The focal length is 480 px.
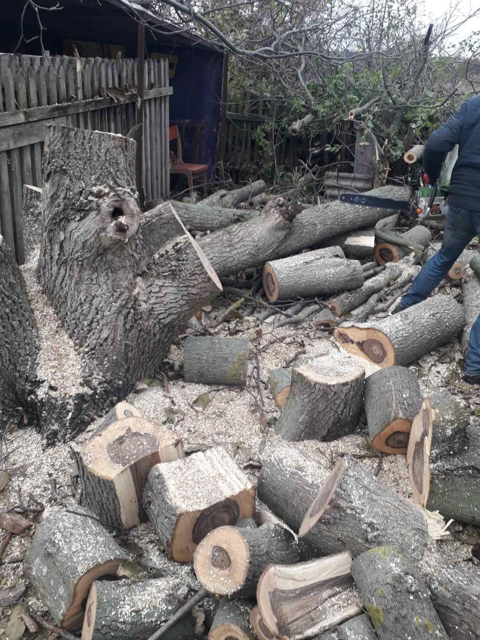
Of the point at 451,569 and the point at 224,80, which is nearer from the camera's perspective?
the point at 451,569

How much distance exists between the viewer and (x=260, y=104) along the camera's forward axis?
8250mm

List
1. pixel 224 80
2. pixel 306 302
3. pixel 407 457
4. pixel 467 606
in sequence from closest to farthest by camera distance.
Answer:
pixel 467 606 < pixel 407 457 < pixel 306 302 < pixel 224 80

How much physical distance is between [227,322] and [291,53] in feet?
9.11

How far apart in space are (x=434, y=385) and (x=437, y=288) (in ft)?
5.43

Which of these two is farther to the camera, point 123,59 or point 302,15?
point 302,15

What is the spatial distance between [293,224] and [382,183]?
97.3 inches

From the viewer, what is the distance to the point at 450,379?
11.8ft

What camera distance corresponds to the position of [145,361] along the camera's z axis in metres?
3.16

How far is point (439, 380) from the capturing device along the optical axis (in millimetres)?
3607

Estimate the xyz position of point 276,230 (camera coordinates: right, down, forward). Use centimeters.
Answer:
(36, -89, 478)

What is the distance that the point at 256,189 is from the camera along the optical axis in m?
6.85

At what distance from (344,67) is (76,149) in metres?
5.73

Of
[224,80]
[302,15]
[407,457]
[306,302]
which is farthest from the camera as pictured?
[224,80]

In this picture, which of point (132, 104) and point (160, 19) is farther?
point (132, 104)

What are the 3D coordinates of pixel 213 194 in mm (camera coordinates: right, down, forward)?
(-369, -1770, 6758)

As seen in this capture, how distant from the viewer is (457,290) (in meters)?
4.82

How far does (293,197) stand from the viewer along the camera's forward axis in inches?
263

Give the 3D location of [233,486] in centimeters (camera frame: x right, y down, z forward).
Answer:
(-3, 69, 198)

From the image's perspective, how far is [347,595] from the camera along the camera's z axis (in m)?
1.65

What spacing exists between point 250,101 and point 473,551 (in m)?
7.81

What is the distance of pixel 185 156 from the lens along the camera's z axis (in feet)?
27.7

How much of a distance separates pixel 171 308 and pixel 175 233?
47 cm
